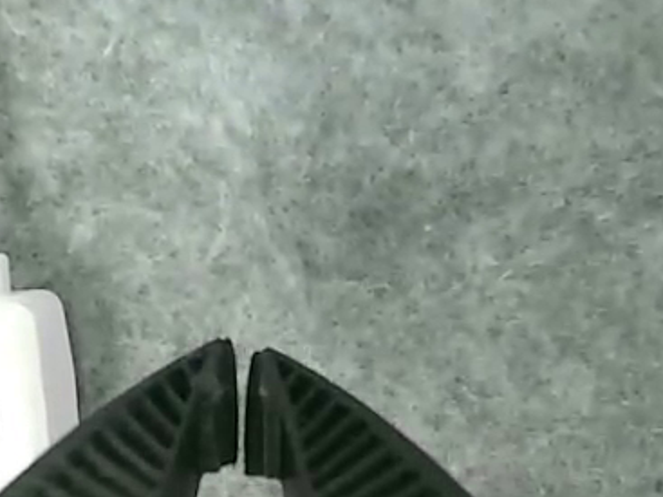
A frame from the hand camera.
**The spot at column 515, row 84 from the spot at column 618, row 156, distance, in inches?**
approx. 0.9 inches

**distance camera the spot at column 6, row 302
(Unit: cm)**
approx. 13.8 centimeters

